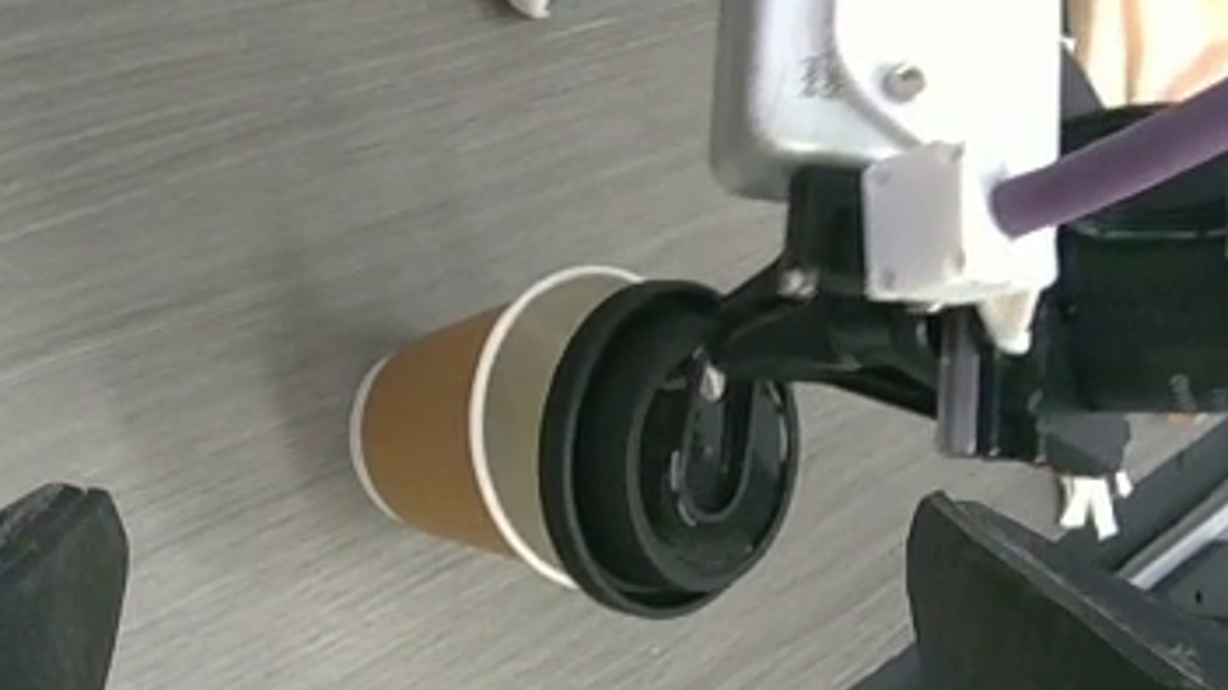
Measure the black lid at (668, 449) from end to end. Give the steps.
Real size ~ 8.4 cm
Edges: (668, 285), (668, 614)
Apparent size = 614 - 285 = 329 px
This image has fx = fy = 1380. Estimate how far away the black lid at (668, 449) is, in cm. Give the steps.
Distance = focal length * real size / apparent size = 1380 * 8.4 / 329 = 35.2 cm
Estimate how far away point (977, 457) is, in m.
0.23
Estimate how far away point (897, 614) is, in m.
0.58
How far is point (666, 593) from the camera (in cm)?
35.0
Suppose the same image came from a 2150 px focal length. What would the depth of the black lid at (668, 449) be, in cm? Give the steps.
Distance = focal length * real size / apparent size = 2150 * 8.4 / 329 = 54.9 cm
